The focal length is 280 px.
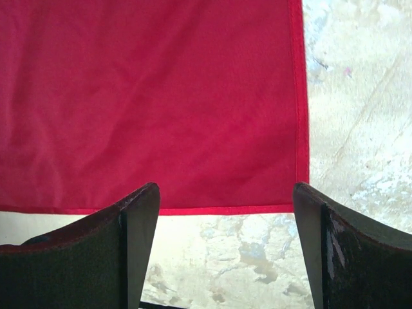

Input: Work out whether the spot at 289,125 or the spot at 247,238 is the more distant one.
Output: the spot at 247,238
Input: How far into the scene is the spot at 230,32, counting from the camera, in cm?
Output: about 19.5 centimeters
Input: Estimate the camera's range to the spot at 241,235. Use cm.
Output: about 25.1 centimeters
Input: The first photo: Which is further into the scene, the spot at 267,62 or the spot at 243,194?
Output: the spot at 243,194
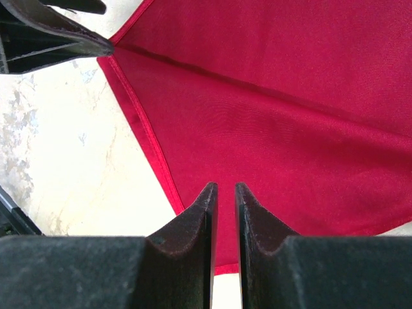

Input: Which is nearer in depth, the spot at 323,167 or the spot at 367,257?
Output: the spot at 367,257
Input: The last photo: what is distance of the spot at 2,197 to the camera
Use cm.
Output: about 48.0 centimeters
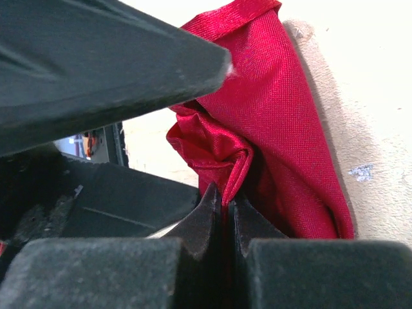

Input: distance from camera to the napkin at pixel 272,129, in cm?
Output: about 9.6 centimeters
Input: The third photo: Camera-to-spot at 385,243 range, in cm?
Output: about 3.2 centimeters
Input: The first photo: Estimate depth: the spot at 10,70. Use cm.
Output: about 27.8 centimeters
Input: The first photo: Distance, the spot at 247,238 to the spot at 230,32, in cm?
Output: about 17.1 centimeters
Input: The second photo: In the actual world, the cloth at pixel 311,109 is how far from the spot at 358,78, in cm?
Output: about 3.4 centimeters
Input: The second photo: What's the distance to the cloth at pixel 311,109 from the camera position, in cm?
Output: about 18.4 centimeters
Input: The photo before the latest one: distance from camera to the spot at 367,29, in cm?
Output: about 16.0 centimeters
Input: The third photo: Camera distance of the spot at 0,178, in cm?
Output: about 12.5 centimeters
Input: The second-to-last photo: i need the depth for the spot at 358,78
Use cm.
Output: about 16.5 centimeters
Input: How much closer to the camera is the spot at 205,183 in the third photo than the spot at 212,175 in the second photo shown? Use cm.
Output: 9.3 centimeters
